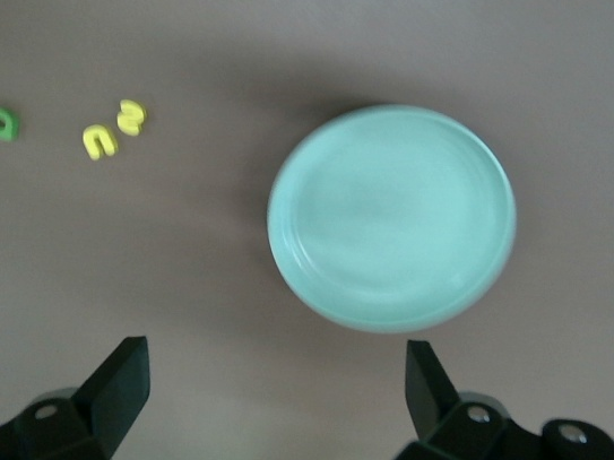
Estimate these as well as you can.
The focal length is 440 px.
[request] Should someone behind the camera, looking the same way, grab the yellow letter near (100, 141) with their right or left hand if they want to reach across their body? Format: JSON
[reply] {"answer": "right"}
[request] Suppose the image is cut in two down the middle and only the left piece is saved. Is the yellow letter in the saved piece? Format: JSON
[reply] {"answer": "yes"}
